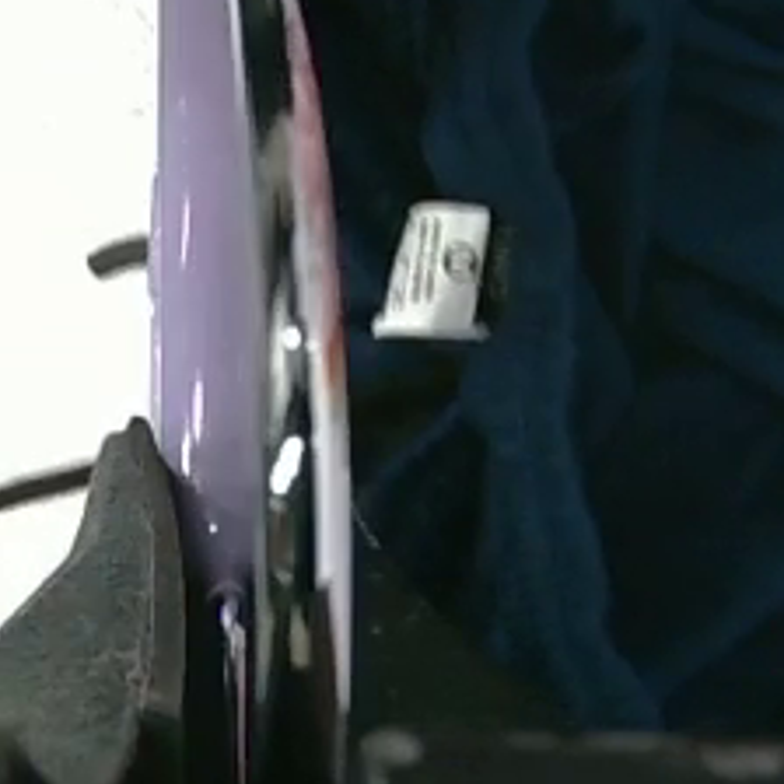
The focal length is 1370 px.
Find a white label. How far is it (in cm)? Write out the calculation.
Position in the image: (432, 302)
Endpoints: (428, 337), (436, 204)
Span in pixels = sqrt((436 - 428)**2 + (337 - 204)**2) = 133 px
True span ~ 3.2 cm
Depth = focal length * true span / span in pixels = 1370 * 3.2 / 133 = 33.0 cm
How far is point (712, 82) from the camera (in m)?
0.34
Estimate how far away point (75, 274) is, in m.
0.38
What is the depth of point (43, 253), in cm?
38.2
